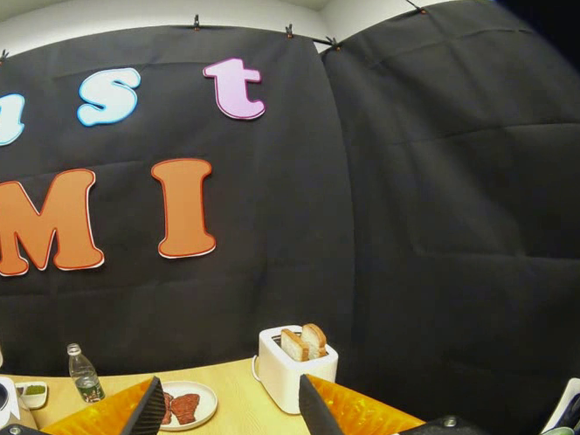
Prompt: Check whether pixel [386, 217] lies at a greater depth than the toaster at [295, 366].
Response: Yes

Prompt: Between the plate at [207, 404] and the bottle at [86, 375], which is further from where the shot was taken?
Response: plate

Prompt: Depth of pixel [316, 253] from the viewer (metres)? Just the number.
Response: 0.912

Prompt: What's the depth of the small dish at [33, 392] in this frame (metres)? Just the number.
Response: 0.366

